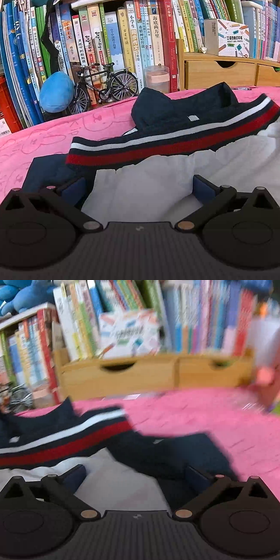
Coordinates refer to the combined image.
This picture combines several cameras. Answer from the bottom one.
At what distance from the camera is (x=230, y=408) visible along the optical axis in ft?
0.910

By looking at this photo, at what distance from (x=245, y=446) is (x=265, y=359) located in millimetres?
284

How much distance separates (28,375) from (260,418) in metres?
0.513

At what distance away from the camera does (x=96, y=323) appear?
0.314 m

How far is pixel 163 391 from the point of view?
0.344 m

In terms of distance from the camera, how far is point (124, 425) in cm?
18.7

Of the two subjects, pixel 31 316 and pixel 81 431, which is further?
pixel 31 316

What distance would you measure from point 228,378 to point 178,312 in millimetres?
198

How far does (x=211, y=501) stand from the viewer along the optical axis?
62 millimetres

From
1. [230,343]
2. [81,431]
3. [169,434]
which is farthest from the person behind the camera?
[230,343]

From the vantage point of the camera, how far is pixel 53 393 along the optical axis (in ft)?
1.023

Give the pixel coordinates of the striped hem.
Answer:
(48, 446)

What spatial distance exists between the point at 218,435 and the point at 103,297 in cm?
37.0

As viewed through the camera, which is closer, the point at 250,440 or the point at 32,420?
the point at 250,440

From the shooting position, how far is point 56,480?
83 mm

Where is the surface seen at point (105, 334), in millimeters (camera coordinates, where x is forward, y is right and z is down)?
(275, -66, -165)

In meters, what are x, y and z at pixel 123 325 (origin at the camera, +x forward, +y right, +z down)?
(0.272, -0.032, -0.182)

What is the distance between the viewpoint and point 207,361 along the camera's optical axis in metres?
0.327
